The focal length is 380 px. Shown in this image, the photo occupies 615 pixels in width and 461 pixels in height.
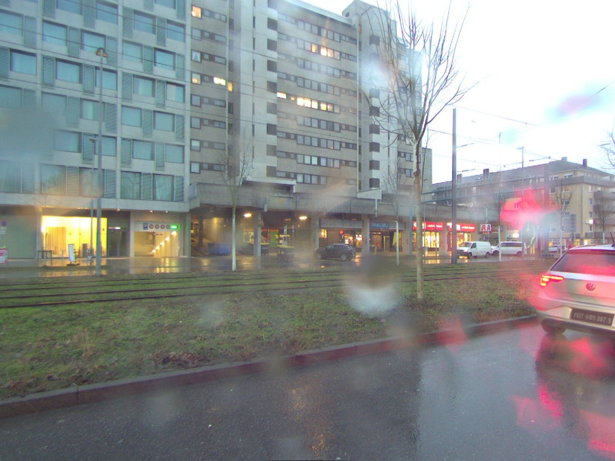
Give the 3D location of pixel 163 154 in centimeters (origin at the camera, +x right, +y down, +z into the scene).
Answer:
(-1343, -680, 3537)

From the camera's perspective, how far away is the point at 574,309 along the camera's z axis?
204 inches

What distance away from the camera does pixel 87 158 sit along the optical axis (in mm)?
32205

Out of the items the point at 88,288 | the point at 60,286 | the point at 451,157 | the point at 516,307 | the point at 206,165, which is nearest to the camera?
the point at 516,307

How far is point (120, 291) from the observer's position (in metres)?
9.10

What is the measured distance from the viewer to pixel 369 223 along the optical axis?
47.9 metres

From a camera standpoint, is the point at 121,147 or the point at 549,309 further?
the point at 121,147

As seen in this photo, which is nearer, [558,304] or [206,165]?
[558,304]

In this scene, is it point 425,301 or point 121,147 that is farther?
point 121,147

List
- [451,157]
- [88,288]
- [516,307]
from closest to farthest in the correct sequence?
[516,307]
[88,288]
[451,157]

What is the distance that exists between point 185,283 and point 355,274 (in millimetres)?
5851

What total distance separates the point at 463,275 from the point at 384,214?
42.2 meters

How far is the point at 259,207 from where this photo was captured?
3945cm

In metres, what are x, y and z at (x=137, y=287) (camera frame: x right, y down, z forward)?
(-4.33, 1.40, 9.63)

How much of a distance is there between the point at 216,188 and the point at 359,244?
68.7 ft

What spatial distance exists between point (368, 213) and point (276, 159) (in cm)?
1607

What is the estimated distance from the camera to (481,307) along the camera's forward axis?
24.2 feet

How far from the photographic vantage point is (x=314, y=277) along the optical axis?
1239 cm

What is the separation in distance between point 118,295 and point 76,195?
92.5 feet

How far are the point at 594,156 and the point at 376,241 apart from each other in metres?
43.0

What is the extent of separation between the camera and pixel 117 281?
10926mm

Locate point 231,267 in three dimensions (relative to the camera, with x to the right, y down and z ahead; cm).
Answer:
(-345, 163, 1711)

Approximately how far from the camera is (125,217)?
118 feet
